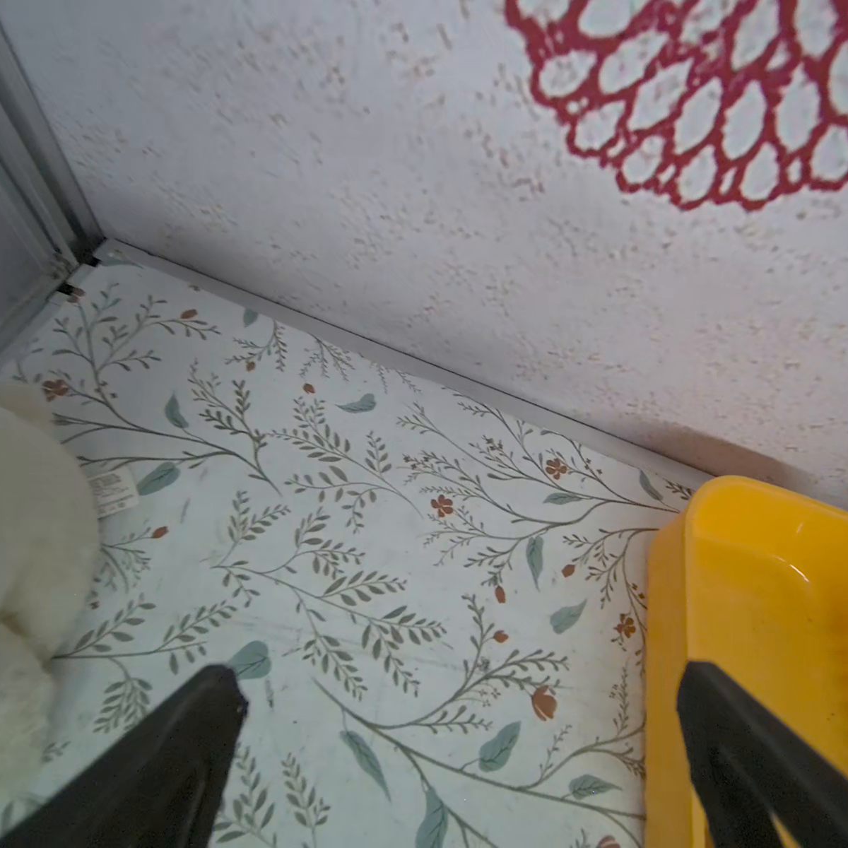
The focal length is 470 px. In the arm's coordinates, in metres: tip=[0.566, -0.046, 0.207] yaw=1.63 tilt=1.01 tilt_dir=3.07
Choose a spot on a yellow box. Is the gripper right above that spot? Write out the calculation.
Yellow box: at (801, 586)
Going straight down, the gripper lands at: (399, 707)
Gap right in the picture ≈ 0.282 m
Gap up in the picture ≈ 0.068 m
Picture right, in the arm's axes = (cos(yaw), sin(yaw)) = (cos(1.63), sin(1.63)) = (-0.059, 0.998)
Picture up, in the arm's axes = (-sin(yaw), cos(yaw)) = (-0.998, -0.059)
Move = gap right × picture right + gap up × picture up = 0.282 × (-0.059, 0.998) + 0.068 × (-0.998, -0.059) = (-0.085, 0.277) m
Goal = tip + move = (0.566, -0.046) + (-0.085, 0.277) = (0.481, 0.231) m
Distance to move = √((-0.085)² + 0.277²) = 0.290 m
Lined up (within 0.02 m)? 0.290 ≥ 0.02, so no
